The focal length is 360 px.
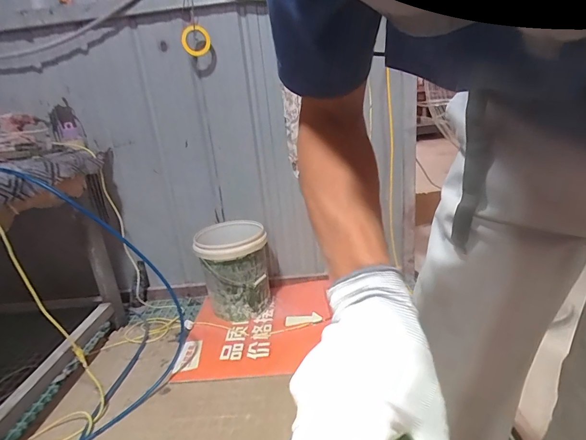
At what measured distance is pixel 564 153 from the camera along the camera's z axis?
1.373ft

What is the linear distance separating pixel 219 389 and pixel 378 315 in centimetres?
117.4

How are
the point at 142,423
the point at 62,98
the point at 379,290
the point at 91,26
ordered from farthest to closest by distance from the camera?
the point at 62,98 → the point at 91,26 → the point at 142,423 → the point at 379,290

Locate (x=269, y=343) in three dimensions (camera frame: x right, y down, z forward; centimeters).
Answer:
(-9.4, 49.7, 145.0)

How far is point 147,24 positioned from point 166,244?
3.095ft

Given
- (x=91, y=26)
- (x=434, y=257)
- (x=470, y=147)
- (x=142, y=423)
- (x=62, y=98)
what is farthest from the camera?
(x=62, y=98)

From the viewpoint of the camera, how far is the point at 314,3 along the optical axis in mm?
272

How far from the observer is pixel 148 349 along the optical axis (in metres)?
1.51

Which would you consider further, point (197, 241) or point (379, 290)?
point (197, 241)

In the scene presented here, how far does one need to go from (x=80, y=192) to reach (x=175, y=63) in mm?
656

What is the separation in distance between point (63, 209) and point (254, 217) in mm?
806

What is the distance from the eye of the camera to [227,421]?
112.4 cm

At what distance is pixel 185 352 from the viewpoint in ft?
4.79

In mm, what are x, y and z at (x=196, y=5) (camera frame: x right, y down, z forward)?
(-381, -850, 1427)

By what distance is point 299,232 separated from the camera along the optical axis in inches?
75.00

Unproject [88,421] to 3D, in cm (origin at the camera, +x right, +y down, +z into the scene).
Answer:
(-67.6, 66.5, 119.1)

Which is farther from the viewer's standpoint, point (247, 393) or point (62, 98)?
point (62, 98)

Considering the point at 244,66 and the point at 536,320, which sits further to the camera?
the point at 244,66

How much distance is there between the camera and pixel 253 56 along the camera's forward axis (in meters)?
1.51

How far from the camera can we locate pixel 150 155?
1.70m

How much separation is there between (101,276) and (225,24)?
1.20 metres

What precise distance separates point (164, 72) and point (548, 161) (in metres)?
1.52

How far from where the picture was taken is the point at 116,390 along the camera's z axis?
4.273 feet
